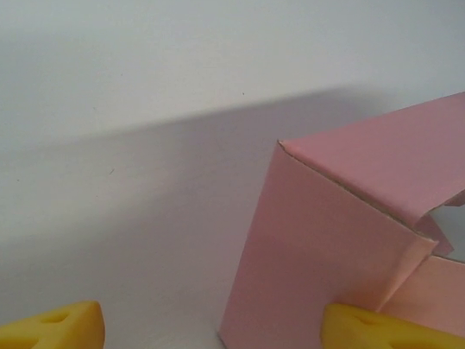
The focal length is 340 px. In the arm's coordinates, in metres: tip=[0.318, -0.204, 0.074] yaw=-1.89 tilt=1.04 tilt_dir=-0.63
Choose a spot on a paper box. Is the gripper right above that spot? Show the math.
Paper box: pixel (343, 231)
Spot straight below the gripper: (152, 338)
Error right in the image ≈ 0.017 m
Error up in the image ≈ 0.017 m
Image right, in the arm's axes = (cos(yaw), sin(yaw)) = (cos(-1.89), sin(-1.89)) = (-0.314, -0.949)
Image up, in the arm's axes = (-sin(yaw), cos(yaw)) = (0.949, -0.314)
Move = error right · image right + error up · image up = 0.017 · (-0.314, -0.949) + 0.017 · (0.949, -0.314) = (0.011, -0.021) m
Target = tip + move = (0.318, -0.204) + (0.011, -0.021) = (0.329, -0.225) m
Length of the move = √(0.011² + (-0.021)²) = 0.024 m
Lined up (within 0.02 m)? 0.024 ≥ 0.02, so no
